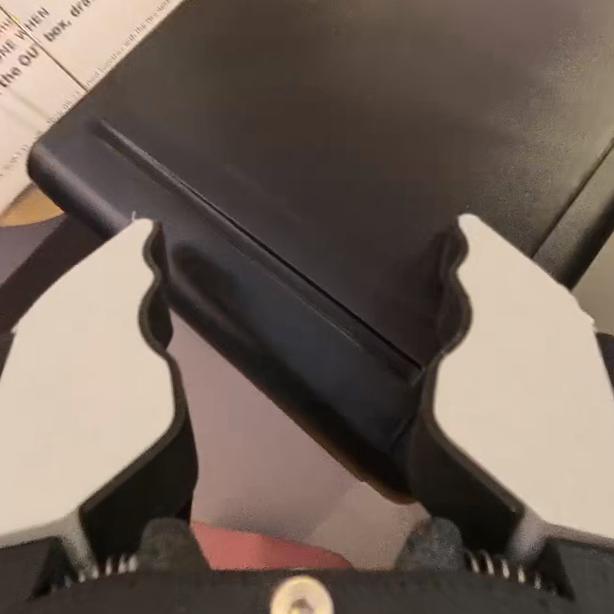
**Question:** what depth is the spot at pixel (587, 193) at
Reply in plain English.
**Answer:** The image puts the spot at pixel (587, 193) at a depth of 0.141 m.

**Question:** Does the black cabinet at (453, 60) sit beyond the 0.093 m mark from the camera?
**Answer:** Yes

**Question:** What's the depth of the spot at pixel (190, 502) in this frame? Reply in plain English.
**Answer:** The depth of the spot at pixel (190, 502) is 0.339 m.

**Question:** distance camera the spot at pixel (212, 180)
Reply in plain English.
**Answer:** The spot at pixel (212, 180) appears at a camera distance of 0.153 m.

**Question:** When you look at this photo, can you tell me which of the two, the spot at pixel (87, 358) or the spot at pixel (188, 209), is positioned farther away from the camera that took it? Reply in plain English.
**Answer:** Checking the spot at pixel (87, 358) against the spot at pixel (188, 209), the farther from the camera turns out to be the spot at pixel (188, 209).

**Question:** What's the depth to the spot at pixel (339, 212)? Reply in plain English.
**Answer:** The depth of the spot at pixel (339, 212) is 0.147 m.

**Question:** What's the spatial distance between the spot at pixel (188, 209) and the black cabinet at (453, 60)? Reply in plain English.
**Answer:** Straight-line distance, the spot at pixel (188, 209) to the black cabinet at (453, 60): 0.095 m.

